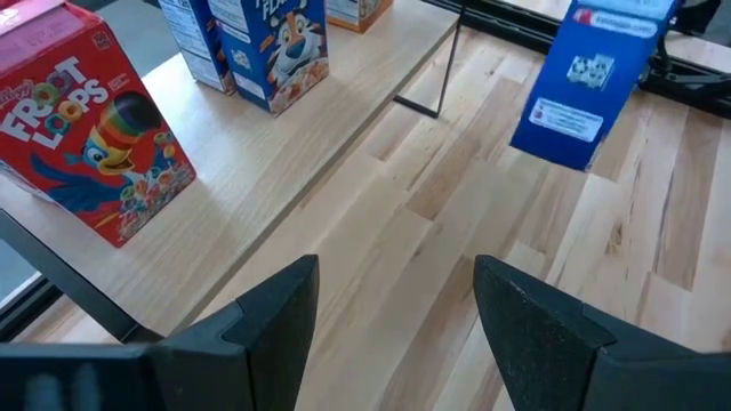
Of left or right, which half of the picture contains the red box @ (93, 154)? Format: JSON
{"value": "left"}

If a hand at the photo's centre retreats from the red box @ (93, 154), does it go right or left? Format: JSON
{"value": "right"}

